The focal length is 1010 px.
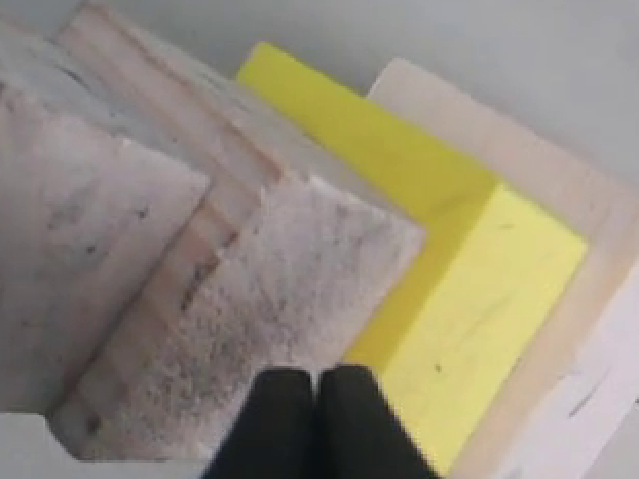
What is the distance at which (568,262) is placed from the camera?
0.21m

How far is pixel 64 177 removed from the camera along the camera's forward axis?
114 millimetres

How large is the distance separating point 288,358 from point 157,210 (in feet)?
0.14

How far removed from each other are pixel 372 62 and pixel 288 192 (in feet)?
0.73

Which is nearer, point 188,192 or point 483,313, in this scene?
point 188,192

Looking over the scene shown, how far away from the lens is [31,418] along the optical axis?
397 millimetres

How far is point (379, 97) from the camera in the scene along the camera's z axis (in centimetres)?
25.2

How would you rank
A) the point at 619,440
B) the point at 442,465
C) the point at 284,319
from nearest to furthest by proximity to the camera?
the point at 284,319 < the point at 442,465 < the point at 619,440

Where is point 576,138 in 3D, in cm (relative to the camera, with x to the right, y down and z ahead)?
(7.8, -3.1, 31.0)

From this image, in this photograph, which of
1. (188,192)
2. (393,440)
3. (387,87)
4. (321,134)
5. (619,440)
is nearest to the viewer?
(393,440)

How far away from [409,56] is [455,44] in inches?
0.65

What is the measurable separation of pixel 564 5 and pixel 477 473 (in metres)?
0.16

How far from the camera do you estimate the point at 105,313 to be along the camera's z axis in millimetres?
134

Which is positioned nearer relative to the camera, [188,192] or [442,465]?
[188,192]

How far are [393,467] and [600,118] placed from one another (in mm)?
235

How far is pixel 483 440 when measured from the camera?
0.741 ft

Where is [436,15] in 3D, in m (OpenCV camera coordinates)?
(0.040, -0.076, 0.340)

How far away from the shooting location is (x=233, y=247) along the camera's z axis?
134 mm

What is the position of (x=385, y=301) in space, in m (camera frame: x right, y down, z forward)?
(0.011, 0.010, 0.173)

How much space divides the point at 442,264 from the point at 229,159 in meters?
0.05

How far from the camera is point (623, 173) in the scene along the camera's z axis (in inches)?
11.87

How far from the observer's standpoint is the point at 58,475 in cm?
38.6

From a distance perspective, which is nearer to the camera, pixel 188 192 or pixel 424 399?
pixel 188 192
